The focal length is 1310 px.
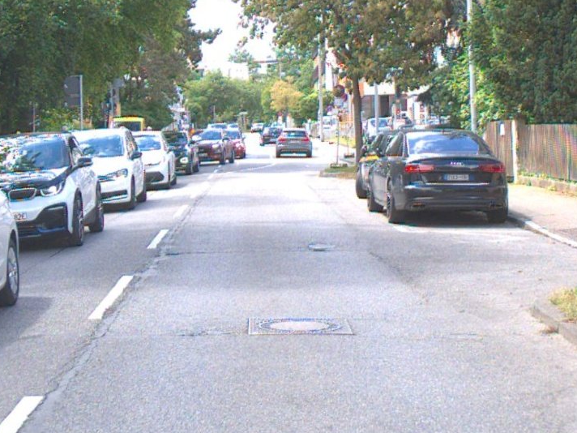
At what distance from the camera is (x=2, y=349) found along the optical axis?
9.72 meters

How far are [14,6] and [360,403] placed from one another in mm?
36622

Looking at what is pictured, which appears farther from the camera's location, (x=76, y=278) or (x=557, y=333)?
(x=76, y=278)

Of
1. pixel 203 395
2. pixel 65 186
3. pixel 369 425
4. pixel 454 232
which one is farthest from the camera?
pixel 454 232

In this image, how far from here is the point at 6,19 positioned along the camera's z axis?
39.8 meters

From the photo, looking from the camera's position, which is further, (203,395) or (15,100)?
(15,100)

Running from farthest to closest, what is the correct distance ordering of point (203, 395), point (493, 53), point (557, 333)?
point (493, 53) > point (557, 333) > point (203, 395)

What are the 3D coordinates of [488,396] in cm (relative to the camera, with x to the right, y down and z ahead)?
(114, 98, 758)

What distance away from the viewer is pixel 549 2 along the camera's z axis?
28.8 metres

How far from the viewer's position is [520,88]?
2959 cm

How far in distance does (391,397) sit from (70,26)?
4451 centimetres

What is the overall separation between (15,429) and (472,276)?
24.7 feet

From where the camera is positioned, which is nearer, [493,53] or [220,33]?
[493,53]

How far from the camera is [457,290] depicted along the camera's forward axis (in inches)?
487

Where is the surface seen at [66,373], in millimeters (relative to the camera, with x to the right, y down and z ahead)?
(-1434, 963, 8544)

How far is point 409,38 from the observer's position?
38.3 metres

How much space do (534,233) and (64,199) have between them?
6.73 meters

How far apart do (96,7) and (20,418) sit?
39.0 meters

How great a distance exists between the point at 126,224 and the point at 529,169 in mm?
11016

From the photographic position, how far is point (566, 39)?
28.8 m

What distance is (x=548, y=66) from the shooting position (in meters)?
28.8

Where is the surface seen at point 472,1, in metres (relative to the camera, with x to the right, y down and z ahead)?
(4.90, -5.46, 34.67)

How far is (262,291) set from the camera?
494 inches
